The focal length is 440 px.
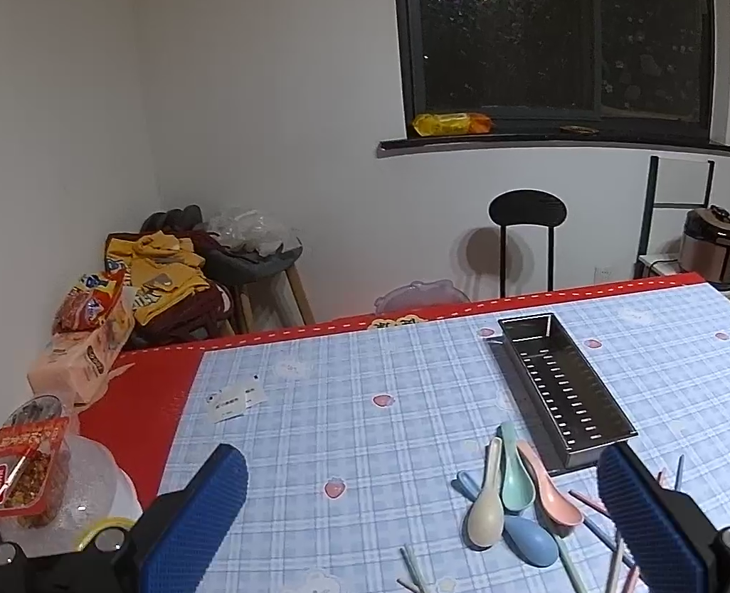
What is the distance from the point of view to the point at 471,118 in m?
1.33

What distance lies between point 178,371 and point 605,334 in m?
0.75

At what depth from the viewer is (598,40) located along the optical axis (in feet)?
4.24

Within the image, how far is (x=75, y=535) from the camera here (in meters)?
0.34

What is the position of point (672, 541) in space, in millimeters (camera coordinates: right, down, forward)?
(58, 47, 59)

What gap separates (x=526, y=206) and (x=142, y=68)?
1340mm

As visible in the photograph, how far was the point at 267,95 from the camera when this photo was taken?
127.2cm

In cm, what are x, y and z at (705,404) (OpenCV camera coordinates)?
(48.9, 15.0, 48.0)

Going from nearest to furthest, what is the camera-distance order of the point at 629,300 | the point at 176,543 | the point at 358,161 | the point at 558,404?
the point at 176,543 < the point at 558,404 < the point at 629,300 < the point at 358,161

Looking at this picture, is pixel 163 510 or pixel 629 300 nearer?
pixel 163 510

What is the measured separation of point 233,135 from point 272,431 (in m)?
1.06

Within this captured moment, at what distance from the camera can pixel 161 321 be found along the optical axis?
0.89 meters

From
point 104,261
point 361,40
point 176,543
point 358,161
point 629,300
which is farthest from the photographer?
point 358,161

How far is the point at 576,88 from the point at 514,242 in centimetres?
66.4

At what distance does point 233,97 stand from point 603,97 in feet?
4.49

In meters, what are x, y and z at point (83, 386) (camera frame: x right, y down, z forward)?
(-0.522, 0.150, 0.672)

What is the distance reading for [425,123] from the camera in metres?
1.35

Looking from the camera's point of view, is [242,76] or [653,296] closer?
[653,296]

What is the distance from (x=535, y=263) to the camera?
1.59 m

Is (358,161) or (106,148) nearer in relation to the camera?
(106,148)

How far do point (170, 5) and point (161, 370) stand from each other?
115.4 centimetres

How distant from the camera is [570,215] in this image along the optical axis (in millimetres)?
1512

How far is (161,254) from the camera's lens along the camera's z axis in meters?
1.06
